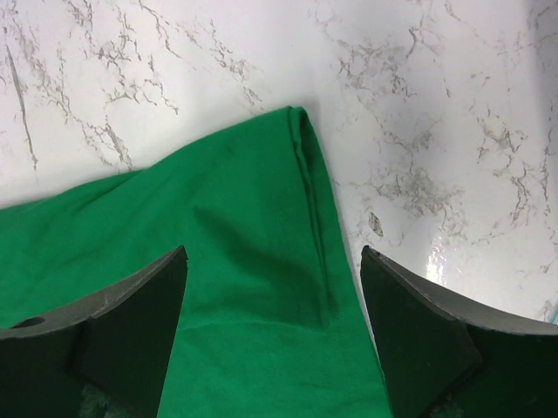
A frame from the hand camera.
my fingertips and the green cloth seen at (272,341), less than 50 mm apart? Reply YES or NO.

NO

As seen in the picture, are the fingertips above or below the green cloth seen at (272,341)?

above

